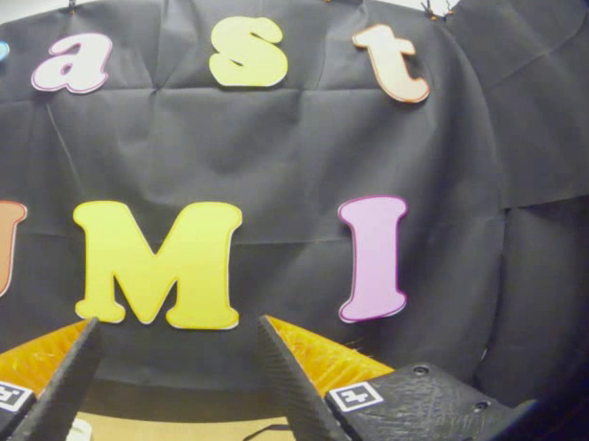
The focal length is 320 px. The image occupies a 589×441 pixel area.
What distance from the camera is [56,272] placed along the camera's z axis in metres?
0.524

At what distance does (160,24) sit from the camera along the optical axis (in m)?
0.653

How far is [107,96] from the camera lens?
593mm

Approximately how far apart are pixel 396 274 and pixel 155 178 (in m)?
0.587

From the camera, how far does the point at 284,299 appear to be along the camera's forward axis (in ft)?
2.068

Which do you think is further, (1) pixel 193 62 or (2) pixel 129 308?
(1) pixel 193 62

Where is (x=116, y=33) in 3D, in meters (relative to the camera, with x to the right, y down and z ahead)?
(-0.430, -0.595, 0.624)

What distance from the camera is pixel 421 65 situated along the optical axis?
0.818 meters

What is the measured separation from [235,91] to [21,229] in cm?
62.3

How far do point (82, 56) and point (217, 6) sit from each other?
423 mm

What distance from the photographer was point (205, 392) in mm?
574

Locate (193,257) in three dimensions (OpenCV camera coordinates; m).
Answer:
(-0.195, 0.084, 0.598)

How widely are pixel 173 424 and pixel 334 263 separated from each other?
0.564 meters

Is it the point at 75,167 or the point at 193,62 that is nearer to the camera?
the point at 75,167

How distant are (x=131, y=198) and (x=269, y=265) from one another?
12.82 inches

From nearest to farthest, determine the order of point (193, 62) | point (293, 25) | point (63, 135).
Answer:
point (63, 135)
point (193, 62)
point (293, 25)

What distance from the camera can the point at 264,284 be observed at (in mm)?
625

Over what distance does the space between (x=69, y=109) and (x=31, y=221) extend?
1.064ft

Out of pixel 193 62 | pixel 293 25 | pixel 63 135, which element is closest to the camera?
pixel 63 135

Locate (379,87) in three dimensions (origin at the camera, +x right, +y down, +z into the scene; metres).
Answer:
(0.261, -0.387, 0.773)

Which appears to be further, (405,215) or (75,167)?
(405,215)

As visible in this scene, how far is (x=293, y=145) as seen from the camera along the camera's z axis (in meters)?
0.695

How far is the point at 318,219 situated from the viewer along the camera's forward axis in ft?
2.218
